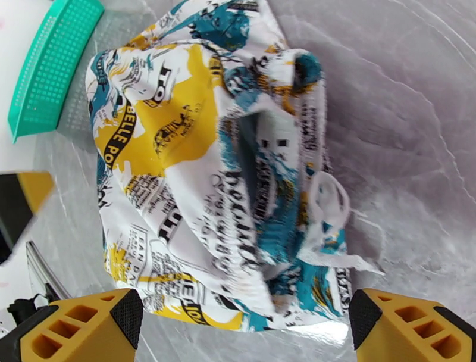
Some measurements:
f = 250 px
If the gripper moved right, as seen from its wrist camera, would that carry it toward the white drawstring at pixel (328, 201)? Answer: yes
On which side should I place a label so it stays clear of the white drawstring, left or right? Answer: left
